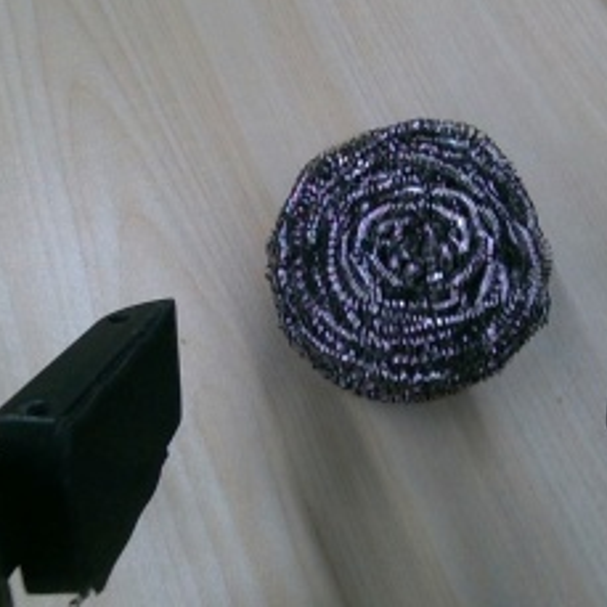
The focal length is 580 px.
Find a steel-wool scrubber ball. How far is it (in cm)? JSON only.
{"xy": [412, 263], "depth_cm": 11.0}
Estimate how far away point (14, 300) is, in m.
0.15
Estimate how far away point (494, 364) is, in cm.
11.1
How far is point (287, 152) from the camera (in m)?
0.16
